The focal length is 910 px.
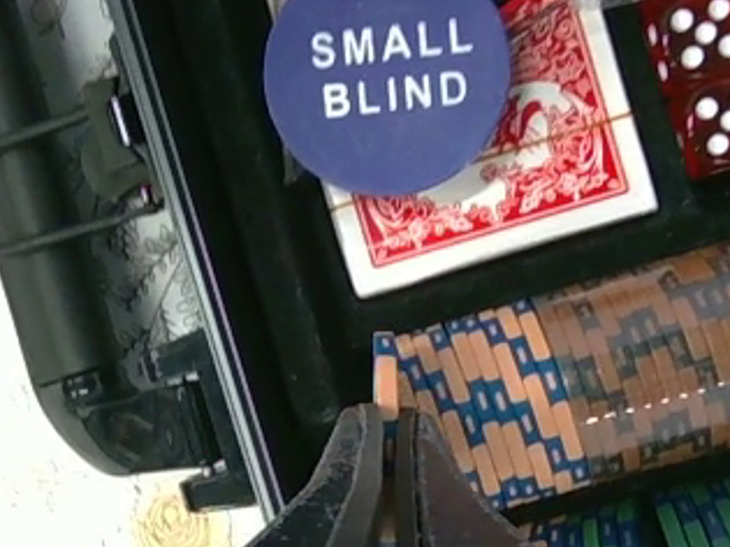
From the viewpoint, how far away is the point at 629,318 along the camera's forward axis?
0.547ft

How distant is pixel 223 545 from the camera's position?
224 millimetres

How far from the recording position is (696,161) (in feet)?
0.60

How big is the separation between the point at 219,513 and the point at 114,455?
0.118 ft

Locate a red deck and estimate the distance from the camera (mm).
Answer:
(568, 82), 185 mm

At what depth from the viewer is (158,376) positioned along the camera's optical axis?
18.4 cm

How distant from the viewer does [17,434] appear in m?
0.23

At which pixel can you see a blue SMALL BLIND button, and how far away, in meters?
[388,73], 0.176 meters

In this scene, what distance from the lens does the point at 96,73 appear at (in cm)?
22.8

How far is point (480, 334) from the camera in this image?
17.5 cm

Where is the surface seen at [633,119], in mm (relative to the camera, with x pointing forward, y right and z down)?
(186, 55, -31)

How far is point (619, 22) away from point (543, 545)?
0.11 metres

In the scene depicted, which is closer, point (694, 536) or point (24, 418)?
point (694, 536)

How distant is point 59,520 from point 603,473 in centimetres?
14.0

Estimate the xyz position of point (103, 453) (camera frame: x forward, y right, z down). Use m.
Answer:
(0.203, -0.058, 0.040)

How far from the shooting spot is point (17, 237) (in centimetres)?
20.7

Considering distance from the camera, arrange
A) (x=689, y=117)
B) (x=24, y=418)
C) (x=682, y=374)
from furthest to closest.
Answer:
(x=24, y=418) → (x=689, y=117) → (x=682, y=374)

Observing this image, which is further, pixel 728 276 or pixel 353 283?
pixel 353 283

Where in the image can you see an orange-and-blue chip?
(388, 376)
